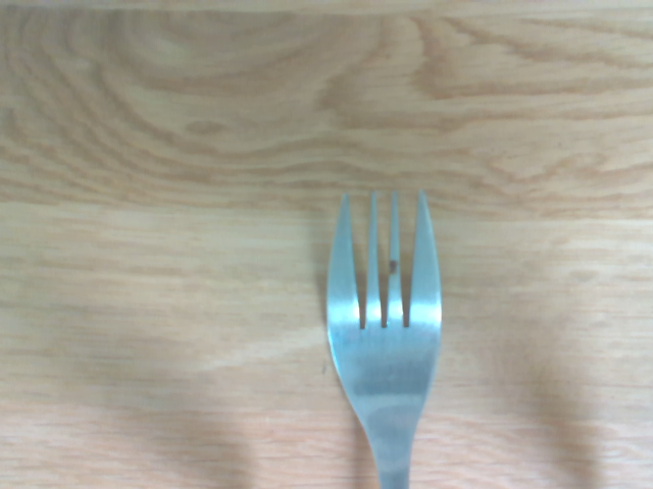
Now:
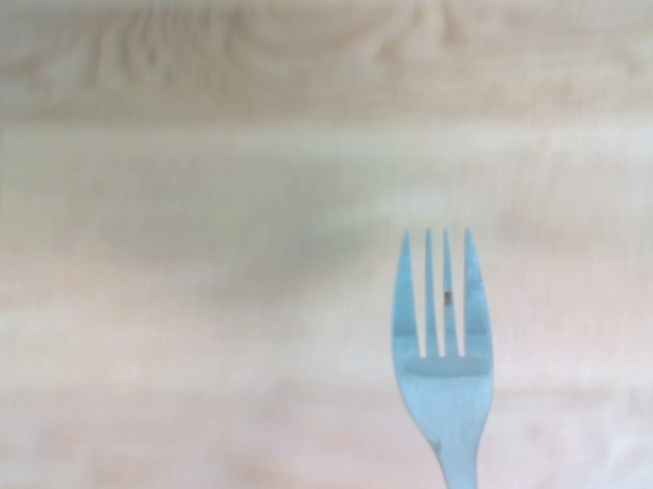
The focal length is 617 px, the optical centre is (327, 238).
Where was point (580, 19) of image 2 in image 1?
[608, 77]
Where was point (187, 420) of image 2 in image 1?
out of view
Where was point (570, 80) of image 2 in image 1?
[589, 167]
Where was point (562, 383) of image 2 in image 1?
out of view
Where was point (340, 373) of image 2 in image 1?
out of view
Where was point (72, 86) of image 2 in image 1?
out of view
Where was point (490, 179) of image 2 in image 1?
[466, 307]
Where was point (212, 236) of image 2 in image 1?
[66, 376]
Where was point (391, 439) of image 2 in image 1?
out of view
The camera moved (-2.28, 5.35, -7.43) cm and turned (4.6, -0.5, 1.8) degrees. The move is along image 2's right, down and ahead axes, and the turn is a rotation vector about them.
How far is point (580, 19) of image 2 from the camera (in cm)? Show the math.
Same point in image 1: (608, 77)
Lens distortion: small
With the camera's turn undone = (608, 77) rotated by (-4.6, 0.5, -1.8) degrees = (605, 120)
Shift in y = 120 − 19 = 101 px
Pixels from centre = 120 − 238 = -118 px
Depth = (focal length × move down − pixels from centre × move ahead) ÷ shift = (617 × 5.35 − (-118) × (-7.43)) ÷ 101 = (3300.95 − 876.74) ÷ 101 = 2424.21 ÷ 101 = 24.0 cm
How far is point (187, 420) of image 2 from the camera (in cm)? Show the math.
Same point in image 1: out of view, so can't triangulate
Depth ≈ 23.4 cm
